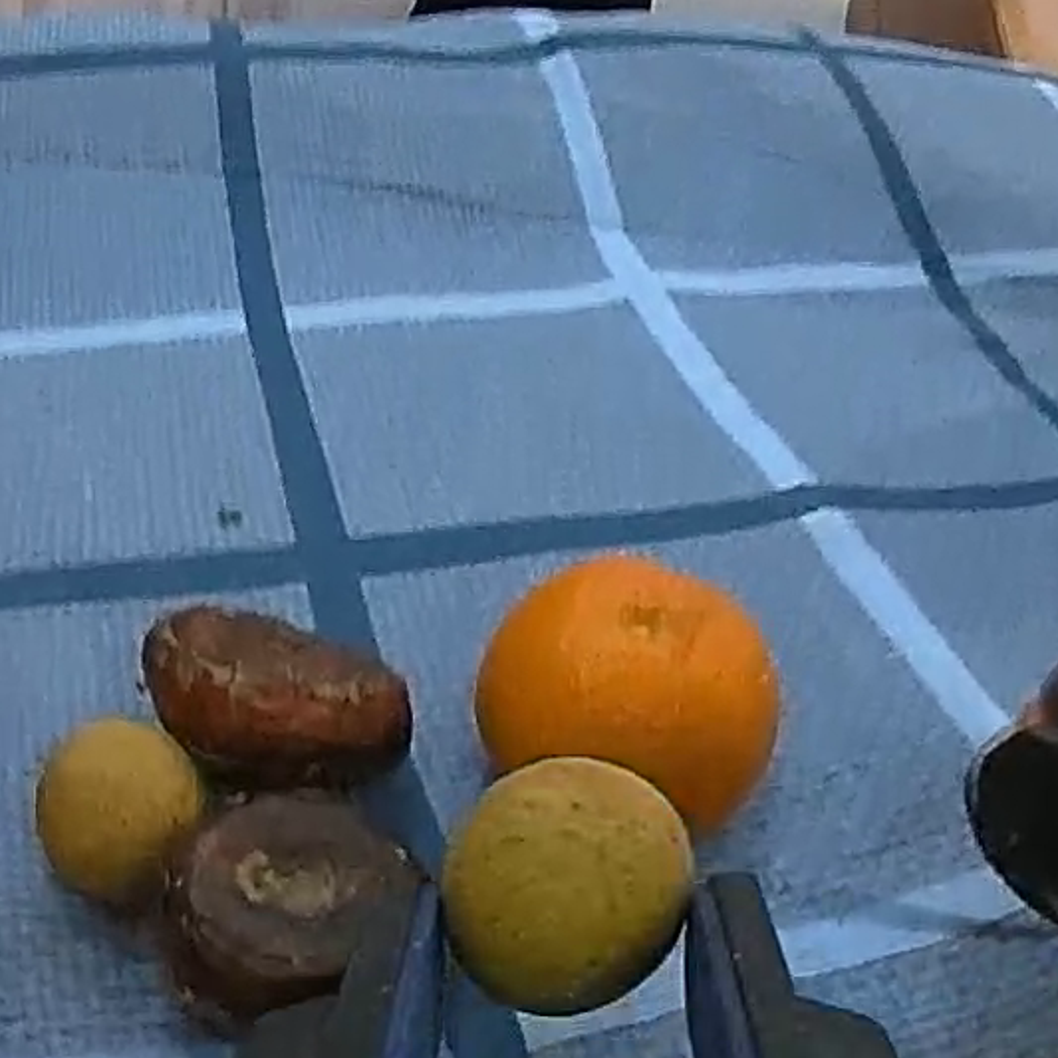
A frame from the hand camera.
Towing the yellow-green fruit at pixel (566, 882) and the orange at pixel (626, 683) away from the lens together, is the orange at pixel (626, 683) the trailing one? no
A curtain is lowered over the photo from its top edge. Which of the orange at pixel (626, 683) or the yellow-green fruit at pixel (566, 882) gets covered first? the orange
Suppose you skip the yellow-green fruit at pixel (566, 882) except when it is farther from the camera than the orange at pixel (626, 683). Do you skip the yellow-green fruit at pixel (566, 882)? yes
